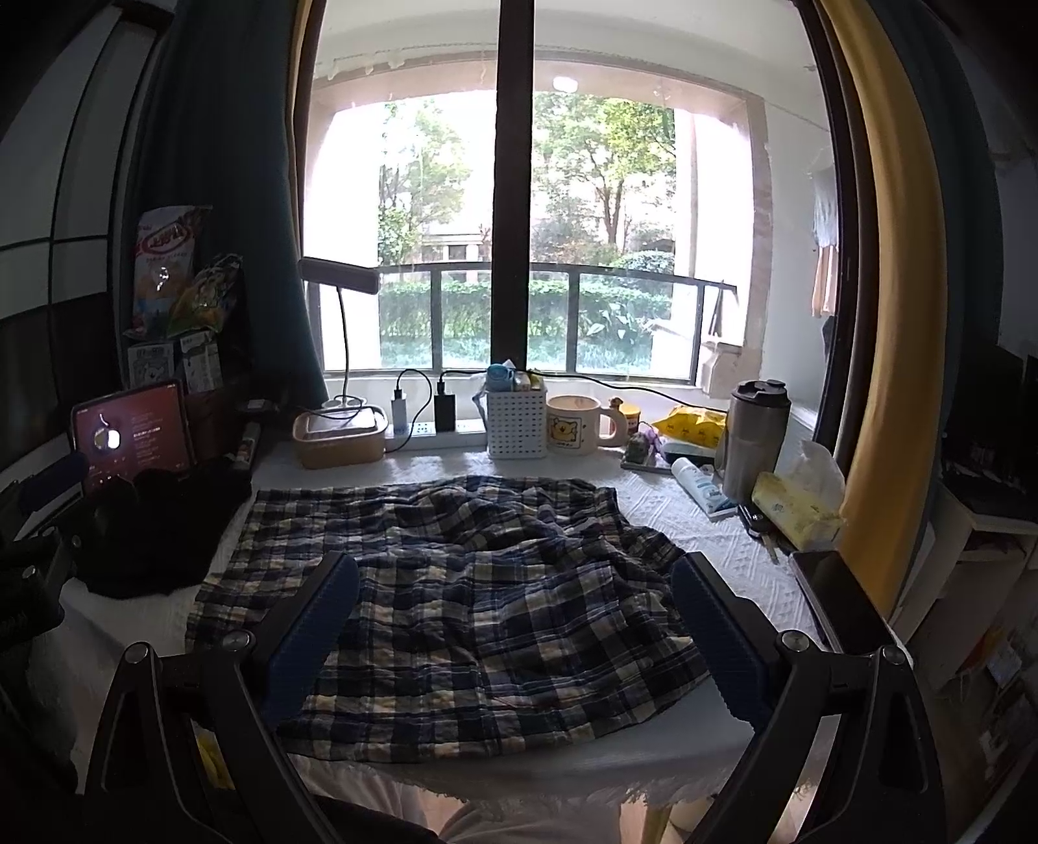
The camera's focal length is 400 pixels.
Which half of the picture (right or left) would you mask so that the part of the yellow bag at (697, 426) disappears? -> right
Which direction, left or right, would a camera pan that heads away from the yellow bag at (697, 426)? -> left
